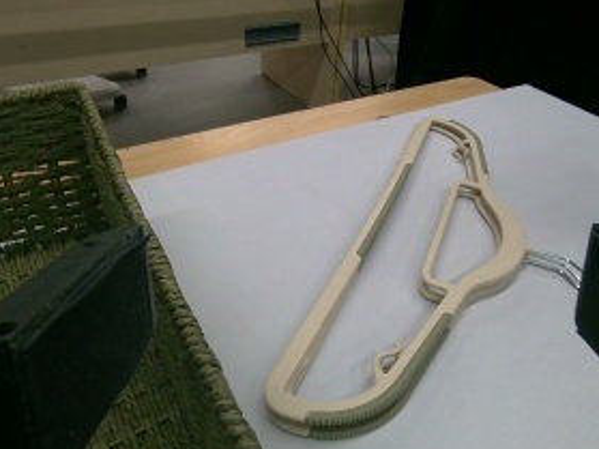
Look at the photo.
Now determine: pixel [591, 288] or pixel [200, 381], which is farther from the camera? Format: JSON

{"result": "pixel [200, 381]"}

Estimate the real-world distance between pixel [591, 288] and pixel [217, 177]. Report lengths in cm. Format: JSON

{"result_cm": 39.2}

What's the distance to pixel [271, 41] from the camera position in cm? Format: JSON

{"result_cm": 158.2}

Compute the depth of pixel [340, 316] in camera coordinates. Report lengths in cm. Format: JSON

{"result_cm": 32.2}

